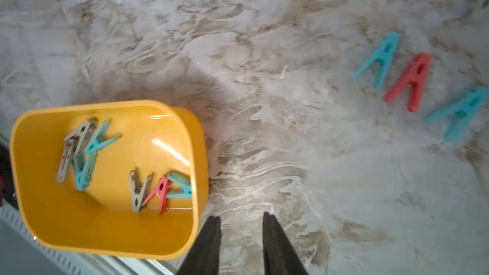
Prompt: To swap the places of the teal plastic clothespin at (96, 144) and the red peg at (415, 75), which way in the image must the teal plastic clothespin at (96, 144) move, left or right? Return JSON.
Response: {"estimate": "right"}

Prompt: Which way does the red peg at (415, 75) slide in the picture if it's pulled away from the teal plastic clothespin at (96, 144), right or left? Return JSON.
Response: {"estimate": "right"}

